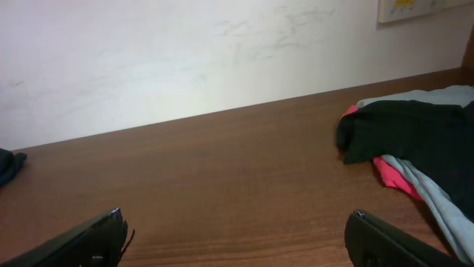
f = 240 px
Q1. Toward the light grey-blue garment @ 456,226, does the red garment @ 394,180 need to move up or down in the image?
A1. Down

Q2. Looking from the black fabric @ 420,132 in the image, is the light grey-blue garment @ 456,226 up or down?
A2. Down

Q3. Moving left or right — which one takes the gripper away from the black fabric @ 420,132?
A3. Left

Q4. The black fabric @ 420,132 stays put; to reach it, must the light grey-blue garment @ 456,226 move farther from the camera or closer to it?
A4. Farther

Q5. Would the red garment @ 394,180 need to be nudged right or left to be horizontally centred in the image?
A5. Left

Q6. With the gripper camera fixed, should the light grey-blue garment @ 456,226 be shifted right or left to centre it horizontally?
A6. Left

